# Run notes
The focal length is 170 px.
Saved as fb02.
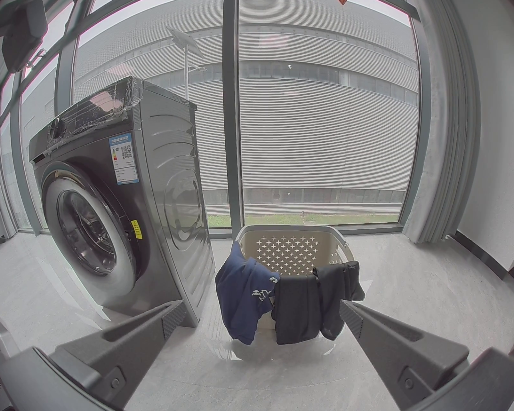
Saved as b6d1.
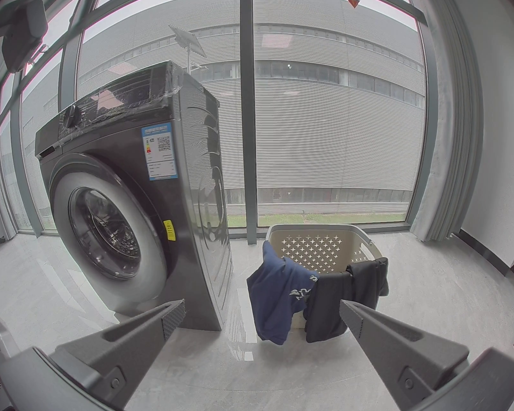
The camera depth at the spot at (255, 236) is 112.1 centimeters.
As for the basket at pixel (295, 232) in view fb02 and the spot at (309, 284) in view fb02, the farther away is the basket at pixel (295, 232) in view fb02.
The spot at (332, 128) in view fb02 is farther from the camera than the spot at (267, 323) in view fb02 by 48.2 centimeters.
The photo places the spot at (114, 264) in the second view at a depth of 44.4 centimeters.
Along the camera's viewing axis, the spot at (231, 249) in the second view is 109.3 centimeters out.
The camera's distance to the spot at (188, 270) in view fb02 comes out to 54.5 centimeters.
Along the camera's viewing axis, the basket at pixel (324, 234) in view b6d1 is 65.4 centimeters out.
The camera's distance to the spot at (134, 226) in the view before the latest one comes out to 36.8 centimeters.
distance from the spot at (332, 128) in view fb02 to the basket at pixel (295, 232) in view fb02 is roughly 80.8 centimeters
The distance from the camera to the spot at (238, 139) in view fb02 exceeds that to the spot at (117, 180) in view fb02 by 71.0 centimeters.
